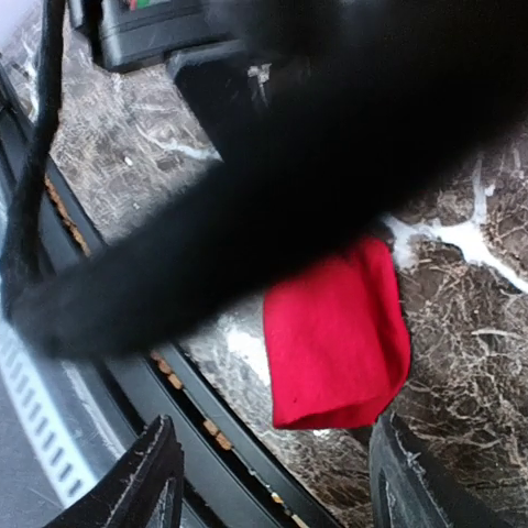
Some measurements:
The straight-line distance between the gripper tips and the bright red fabric sock is 3.3 centimetres.
